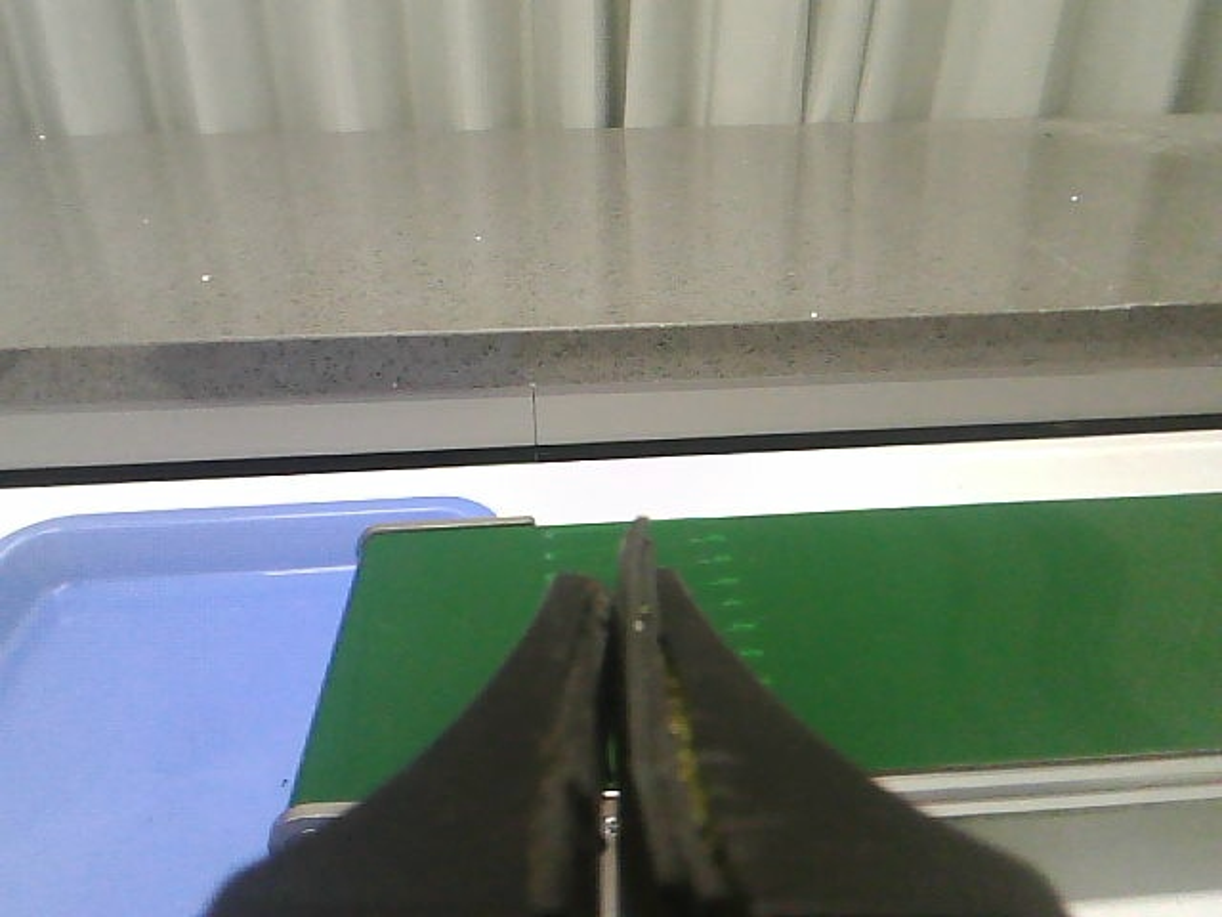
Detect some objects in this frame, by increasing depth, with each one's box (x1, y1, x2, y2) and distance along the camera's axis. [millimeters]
green board: [292, 495, 1222, 804]; 364 mm
blue plastic tray: [0, 499, 491, 917]; 441 mm

